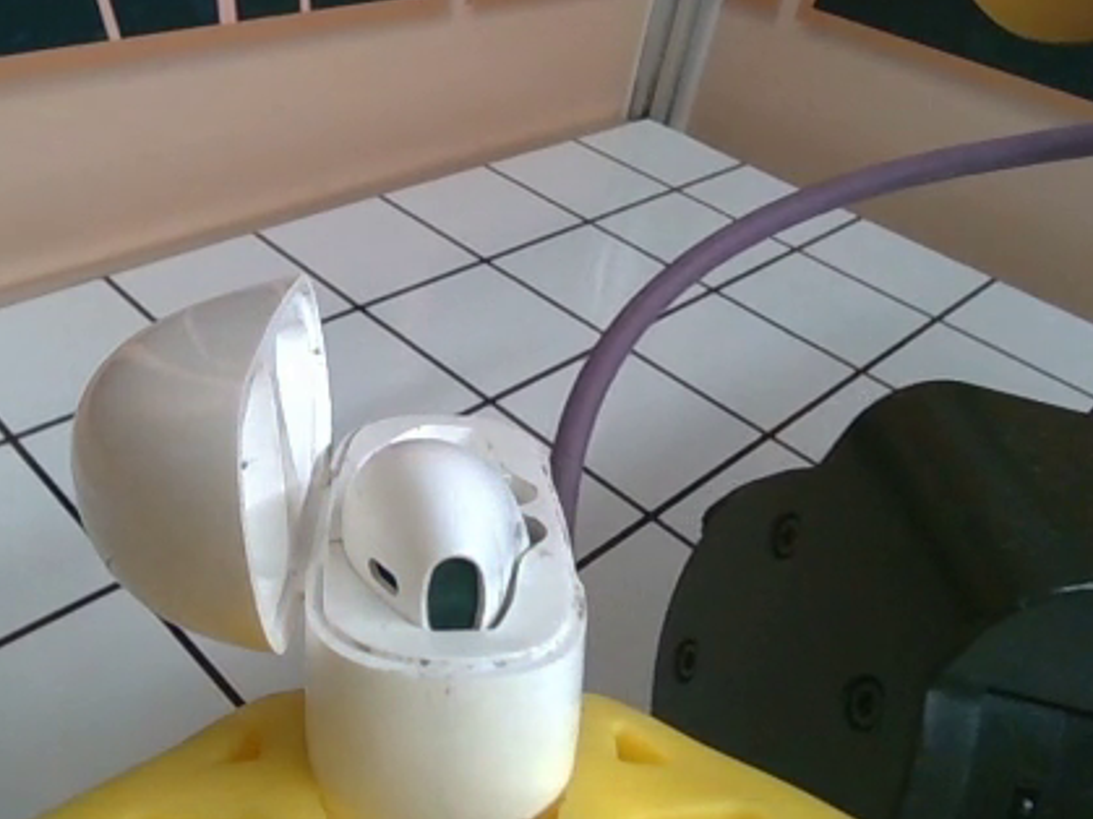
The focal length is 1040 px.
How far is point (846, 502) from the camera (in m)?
0.129
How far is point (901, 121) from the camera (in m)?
0.768
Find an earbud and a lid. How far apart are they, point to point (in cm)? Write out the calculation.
Earbud: pixel (431, 517), depth ~ 7.1 cm
Lid: pixel (199, 439), depth ~ 6.7 cm
Gap across the image ~ 1.6 cm
Depth gap = 7.1 - 6.7 = 0.4 cm
Straight-line distance = sqrt(gap across the image**2 + depth gap**2) = sqrt(1.6**2 + 0.4**2) = 1.6 cm
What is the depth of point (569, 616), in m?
0.071
